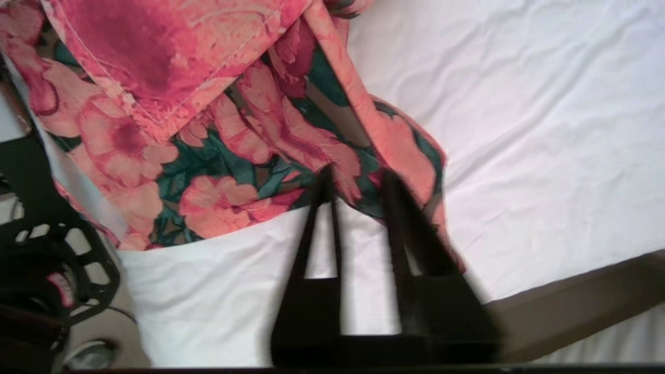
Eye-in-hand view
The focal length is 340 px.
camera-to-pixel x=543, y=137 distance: 544 mm
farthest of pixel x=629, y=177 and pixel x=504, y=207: Pixel x=629, y=177
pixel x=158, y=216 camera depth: 410 mm
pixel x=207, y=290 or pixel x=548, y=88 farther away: Pixel x=548, y=88
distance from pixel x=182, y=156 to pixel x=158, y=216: 81 mm
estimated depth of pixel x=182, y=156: 401 mm
